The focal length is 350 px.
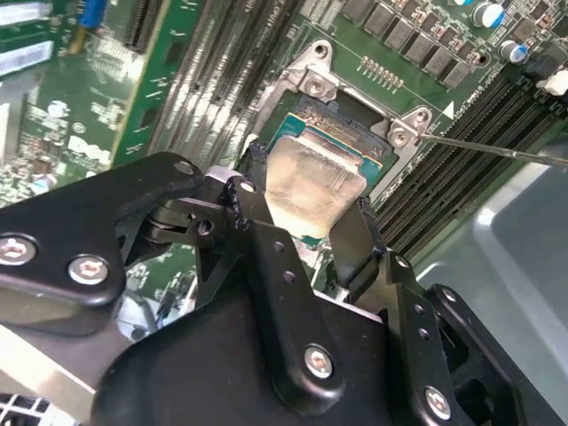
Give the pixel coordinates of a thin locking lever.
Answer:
[497, 149]

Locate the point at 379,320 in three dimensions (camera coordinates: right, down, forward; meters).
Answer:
(0.026, 0.029, 0.093)

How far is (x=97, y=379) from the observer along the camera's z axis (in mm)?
55

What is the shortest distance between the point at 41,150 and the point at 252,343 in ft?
0.550

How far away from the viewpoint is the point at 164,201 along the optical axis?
0.094 meters

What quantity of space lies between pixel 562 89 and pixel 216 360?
0.528 feet

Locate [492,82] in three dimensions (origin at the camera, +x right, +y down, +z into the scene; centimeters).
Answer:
(9.2, -5.7, 15.3)

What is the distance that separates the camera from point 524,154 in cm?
11.5

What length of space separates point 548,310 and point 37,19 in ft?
0.695

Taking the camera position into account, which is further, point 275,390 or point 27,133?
point 27,133

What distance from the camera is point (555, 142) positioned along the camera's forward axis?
0.551ft

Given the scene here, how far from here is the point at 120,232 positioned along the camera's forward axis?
0.079m

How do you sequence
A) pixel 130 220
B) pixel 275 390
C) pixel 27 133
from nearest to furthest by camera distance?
pixel 275 390, pixel 130 220, pixel 27 133

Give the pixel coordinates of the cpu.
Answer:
(311, 182)

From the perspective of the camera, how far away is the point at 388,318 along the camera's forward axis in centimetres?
9.2

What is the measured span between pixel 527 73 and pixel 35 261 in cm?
17.2

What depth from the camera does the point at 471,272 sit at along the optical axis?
18.1 centimetres

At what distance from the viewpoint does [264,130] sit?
16.7 cm

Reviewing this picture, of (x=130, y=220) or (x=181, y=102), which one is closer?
(x=130, y=220)
